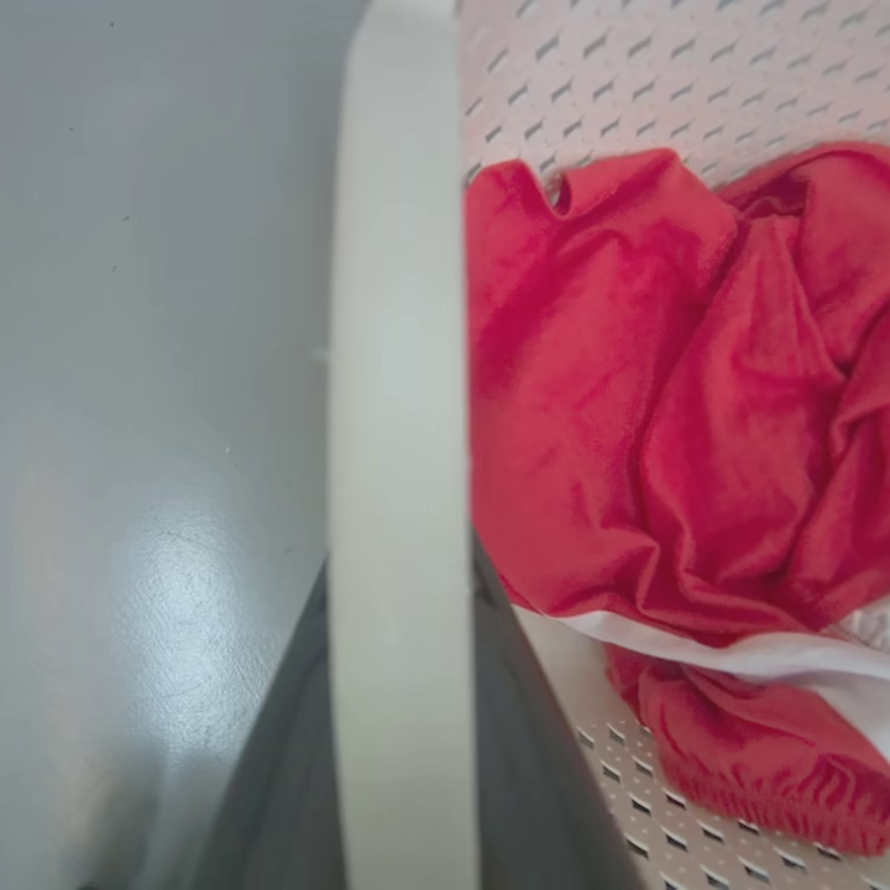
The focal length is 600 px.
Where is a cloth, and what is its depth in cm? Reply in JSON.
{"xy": [785, 360], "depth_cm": 17.3}
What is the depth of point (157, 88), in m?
0.206
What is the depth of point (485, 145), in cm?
17.3
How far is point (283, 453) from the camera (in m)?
0.213
